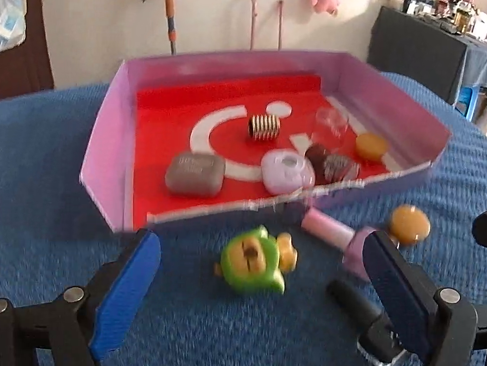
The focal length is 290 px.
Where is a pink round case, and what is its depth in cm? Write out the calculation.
Location: (286, 172)
Opposite edges: (261, 174), (312, 169)
Span in pixels = √((312 - 261)² + (174 - 169)²) = 51 px
True span ≈ 4.5 cm
Distance from the camera = focal length × true span / span in pixels = 290 × 4.5 / 51 = 25.6 cm
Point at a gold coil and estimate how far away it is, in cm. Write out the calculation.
Location: (263, 128)
Opposite edges: (248, 127), (280, 127)
Span in pixels = 280 - 248 = 32 px
True span ≈ 3.4 cm
Distance from the camera = focal length × true span / span in pixels = 290 × 3.4 / 32 = 30.8 cm
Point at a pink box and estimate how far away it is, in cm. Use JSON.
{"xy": [104, 155], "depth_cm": 21.0}
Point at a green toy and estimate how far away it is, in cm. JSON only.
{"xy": [255, 267], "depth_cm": 16.4}
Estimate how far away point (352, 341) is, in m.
0.153
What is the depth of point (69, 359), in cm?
4.3
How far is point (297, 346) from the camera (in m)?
0.152
